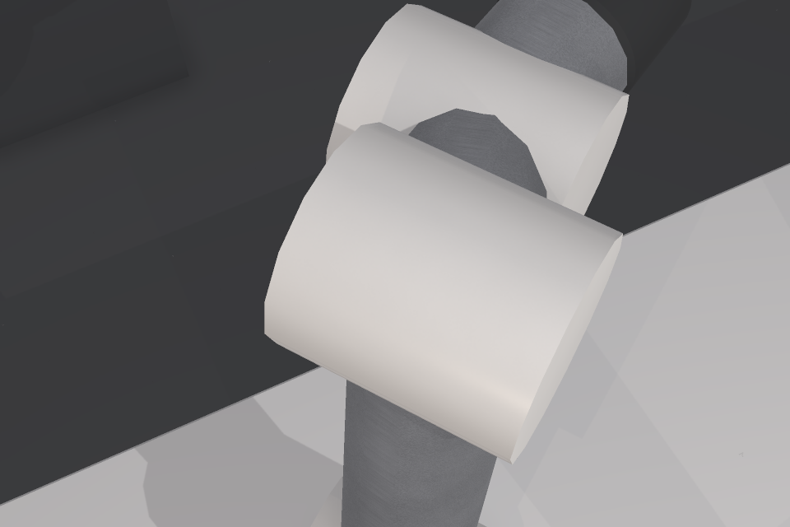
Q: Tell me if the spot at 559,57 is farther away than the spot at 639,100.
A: nope
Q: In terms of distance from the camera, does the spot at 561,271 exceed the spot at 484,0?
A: nope
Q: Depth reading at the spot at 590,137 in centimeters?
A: 48
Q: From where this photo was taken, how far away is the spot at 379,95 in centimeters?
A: 50
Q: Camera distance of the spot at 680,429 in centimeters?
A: 90
